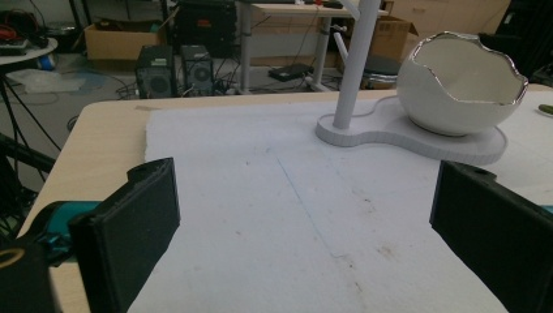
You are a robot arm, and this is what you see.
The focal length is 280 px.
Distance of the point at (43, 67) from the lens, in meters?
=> 2.087 m.
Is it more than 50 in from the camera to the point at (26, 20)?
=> Yes.
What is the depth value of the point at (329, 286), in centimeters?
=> 18.4 cm.
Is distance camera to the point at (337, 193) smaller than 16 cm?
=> No.
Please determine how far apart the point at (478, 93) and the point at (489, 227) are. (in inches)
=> 14.7 in.
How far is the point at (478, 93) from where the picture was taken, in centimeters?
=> 36.7 cm.
